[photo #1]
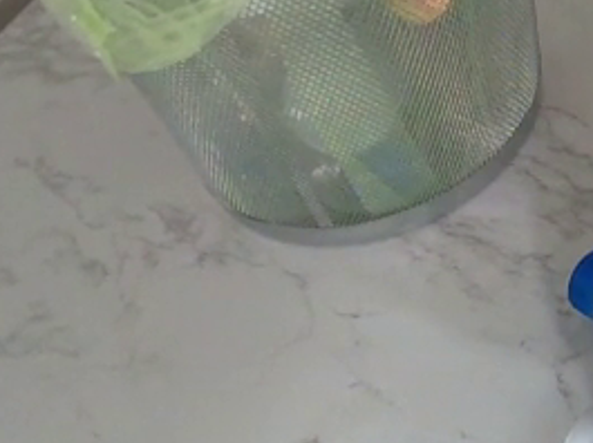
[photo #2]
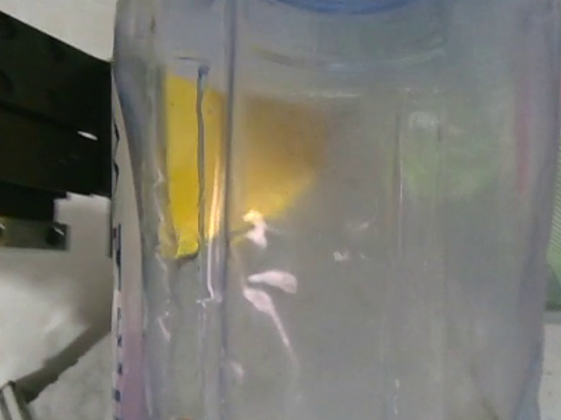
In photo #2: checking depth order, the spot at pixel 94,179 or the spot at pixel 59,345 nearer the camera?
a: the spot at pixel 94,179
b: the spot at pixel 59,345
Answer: a: the spot at pixel 94,179
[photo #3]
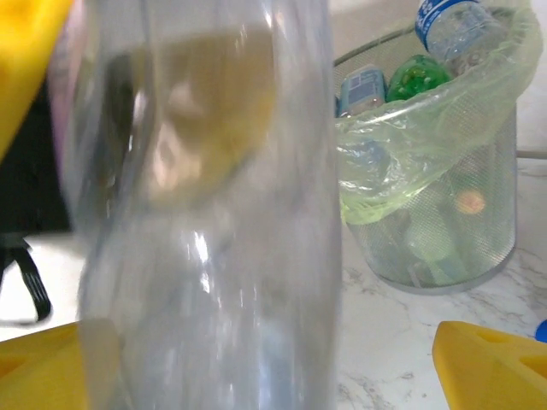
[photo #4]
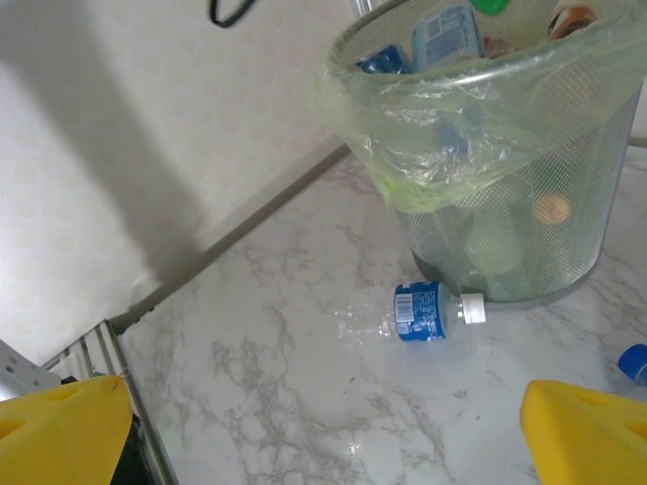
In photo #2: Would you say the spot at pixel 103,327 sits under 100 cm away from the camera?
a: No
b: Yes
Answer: b: Yes
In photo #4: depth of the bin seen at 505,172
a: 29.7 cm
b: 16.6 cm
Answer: a: 29.7 cm
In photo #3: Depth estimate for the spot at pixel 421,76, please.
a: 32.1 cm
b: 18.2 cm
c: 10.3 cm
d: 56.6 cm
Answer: a: 32.1 cm
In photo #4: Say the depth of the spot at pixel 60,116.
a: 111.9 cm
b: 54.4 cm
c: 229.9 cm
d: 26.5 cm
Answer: b: 54.4 cm
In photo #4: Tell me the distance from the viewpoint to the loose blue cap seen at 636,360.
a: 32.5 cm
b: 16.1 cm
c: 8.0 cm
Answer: a: 32.5 cm
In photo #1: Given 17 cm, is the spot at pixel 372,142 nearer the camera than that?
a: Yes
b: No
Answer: b: No
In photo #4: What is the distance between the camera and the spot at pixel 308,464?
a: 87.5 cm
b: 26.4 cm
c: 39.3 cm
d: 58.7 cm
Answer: c: 39.3 cm
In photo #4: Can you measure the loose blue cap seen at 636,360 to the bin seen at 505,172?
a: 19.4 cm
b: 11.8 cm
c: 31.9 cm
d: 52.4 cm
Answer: a: 19.4 cm
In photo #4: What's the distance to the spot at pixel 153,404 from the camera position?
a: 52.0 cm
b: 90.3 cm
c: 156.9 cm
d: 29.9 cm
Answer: a: 52.0 cm
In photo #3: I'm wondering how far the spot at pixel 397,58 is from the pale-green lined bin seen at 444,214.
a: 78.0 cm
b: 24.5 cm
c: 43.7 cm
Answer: b: 24.5 cm
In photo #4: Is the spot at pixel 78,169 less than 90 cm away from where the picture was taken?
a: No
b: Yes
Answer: b: Yes
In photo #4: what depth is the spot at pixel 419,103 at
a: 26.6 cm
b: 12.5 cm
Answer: a: 26.6 cm
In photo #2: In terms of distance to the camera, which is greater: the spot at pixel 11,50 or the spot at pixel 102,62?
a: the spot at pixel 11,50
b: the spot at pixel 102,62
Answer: b: the spot at pixel 102,62
